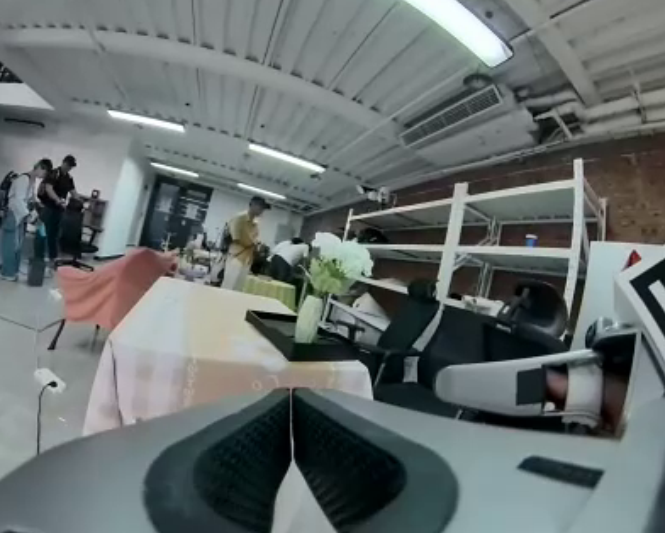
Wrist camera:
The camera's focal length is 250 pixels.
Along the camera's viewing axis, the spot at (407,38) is 1.65 m out.
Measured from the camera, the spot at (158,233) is 4.66 m away.
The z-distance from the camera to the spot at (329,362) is 0.63 m.
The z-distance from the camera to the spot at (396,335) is 1.86 m.
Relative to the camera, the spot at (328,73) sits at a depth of 2.25 m.
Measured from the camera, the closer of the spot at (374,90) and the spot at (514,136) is the spot at (514,136).
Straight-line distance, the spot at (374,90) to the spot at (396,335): 2.39 m.
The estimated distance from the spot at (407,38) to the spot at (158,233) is 5.40 m.
